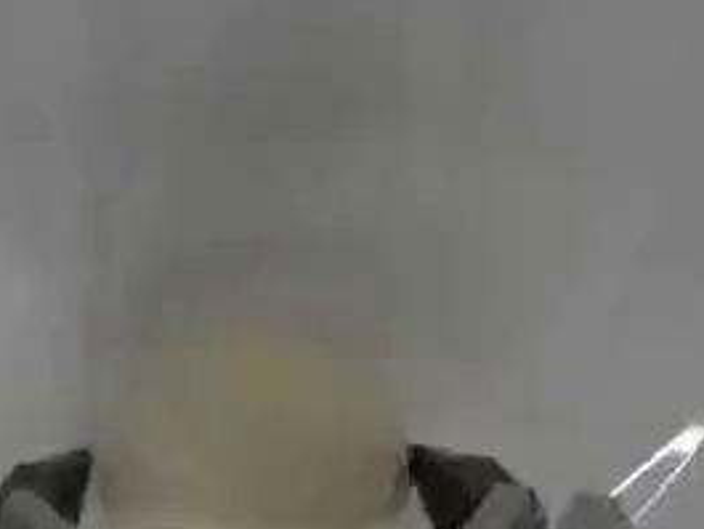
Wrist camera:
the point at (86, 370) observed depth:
0.211 meters.
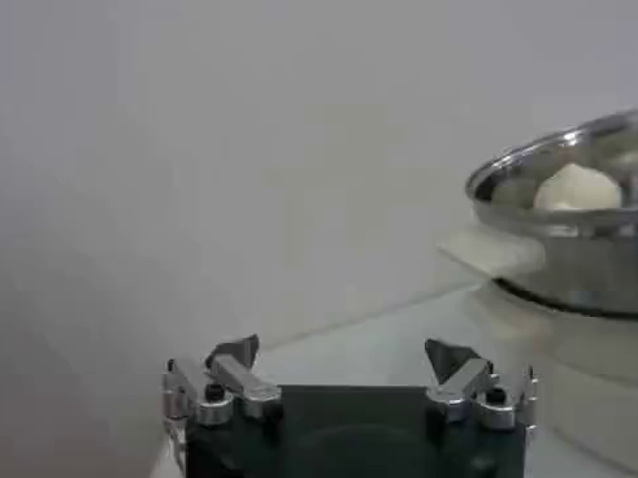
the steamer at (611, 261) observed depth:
0.255 meters.
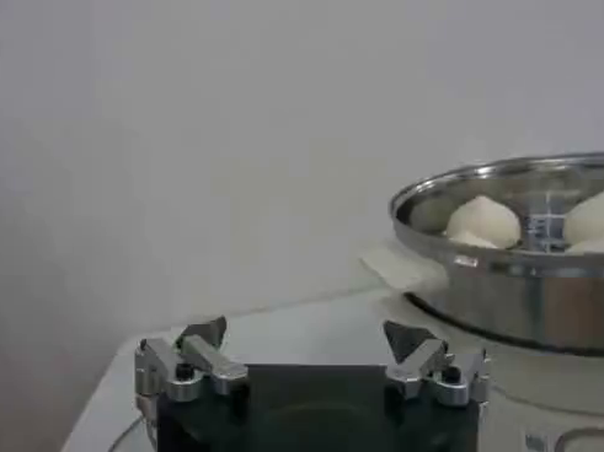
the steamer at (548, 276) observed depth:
0.266 meters.
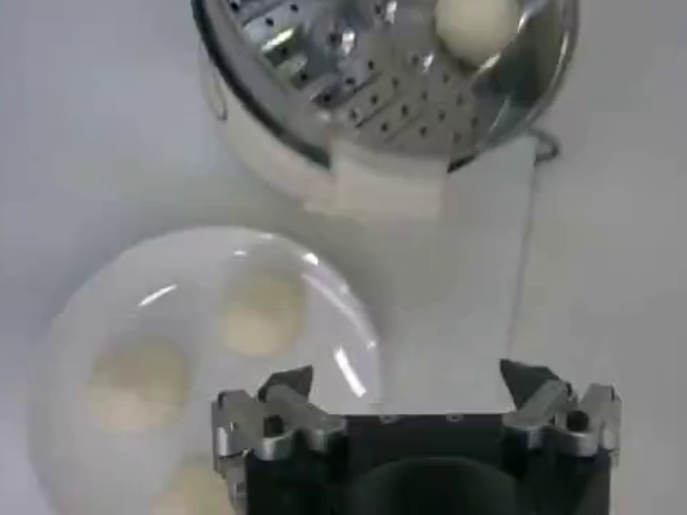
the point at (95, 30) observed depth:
0.458 meters.
